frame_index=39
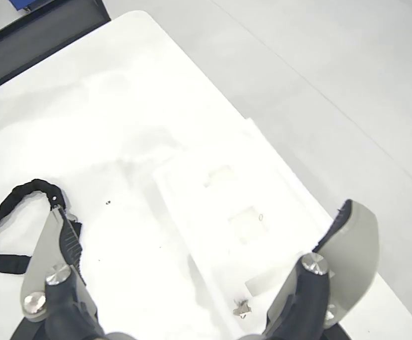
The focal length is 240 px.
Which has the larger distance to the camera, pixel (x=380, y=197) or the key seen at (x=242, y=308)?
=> My answer is pixel (x=380, y=197).
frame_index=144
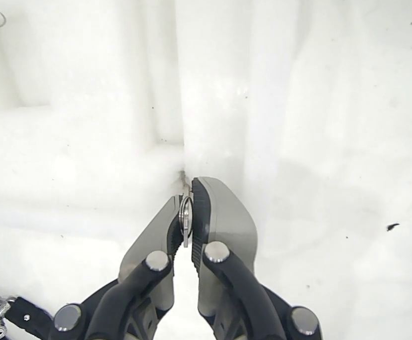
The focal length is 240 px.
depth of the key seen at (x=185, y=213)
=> Estimated at 11.0 cm.
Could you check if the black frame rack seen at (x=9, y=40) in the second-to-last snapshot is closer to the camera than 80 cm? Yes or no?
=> No.
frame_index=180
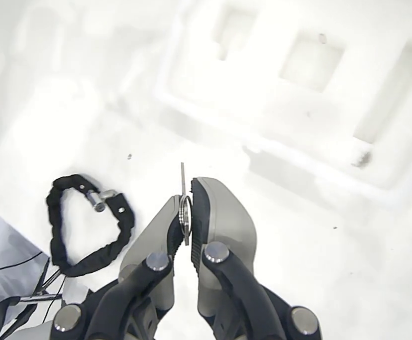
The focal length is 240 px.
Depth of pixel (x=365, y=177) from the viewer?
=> 24.3 cm or so.
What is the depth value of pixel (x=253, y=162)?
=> 31.8 cm or so.
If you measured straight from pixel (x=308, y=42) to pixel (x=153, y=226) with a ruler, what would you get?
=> Close to 25.4 cm.
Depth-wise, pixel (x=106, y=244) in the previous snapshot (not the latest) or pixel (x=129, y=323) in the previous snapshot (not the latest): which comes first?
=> That's pixel (x=129, y=323) in the previous snapshot (not the latest).
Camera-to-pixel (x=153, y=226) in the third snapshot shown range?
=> Close to 10.3 cm.
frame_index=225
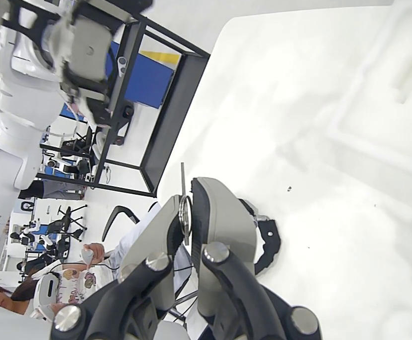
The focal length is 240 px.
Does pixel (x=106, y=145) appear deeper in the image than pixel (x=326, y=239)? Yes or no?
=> Yes.
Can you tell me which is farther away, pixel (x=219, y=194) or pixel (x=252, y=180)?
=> I'd go with pixel (x=252, y=180).
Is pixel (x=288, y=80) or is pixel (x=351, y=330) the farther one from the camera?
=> It's pixel (x=288, y=80).
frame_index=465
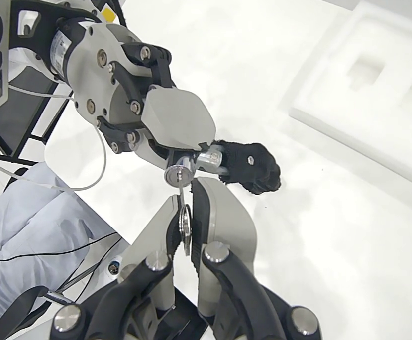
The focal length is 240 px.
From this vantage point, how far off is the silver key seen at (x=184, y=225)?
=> I'd estimate 10.9 cm.
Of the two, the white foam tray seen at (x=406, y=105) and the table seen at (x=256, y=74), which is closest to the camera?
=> the white foam tray
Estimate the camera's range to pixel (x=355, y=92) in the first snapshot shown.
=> It's 122.2 cm away.
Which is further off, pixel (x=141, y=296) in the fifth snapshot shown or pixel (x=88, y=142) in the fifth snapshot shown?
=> That's pixel (x=88, y=142) in the fifth snapshot shown.
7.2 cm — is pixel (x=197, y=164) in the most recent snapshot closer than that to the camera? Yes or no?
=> No.
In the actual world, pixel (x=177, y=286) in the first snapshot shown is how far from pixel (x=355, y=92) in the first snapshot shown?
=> Approximately 130.1 cm.
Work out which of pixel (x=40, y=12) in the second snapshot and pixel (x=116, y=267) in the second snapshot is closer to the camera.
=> Pixel (x=40, y=12) in the second snapshot is closer.
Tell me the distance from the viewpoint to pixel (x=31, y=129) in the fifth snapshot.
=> Approximately 95.3 cm.
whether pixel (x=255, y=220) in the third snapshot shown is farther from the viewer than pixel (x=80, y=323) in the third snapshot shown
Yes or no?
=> Yes.
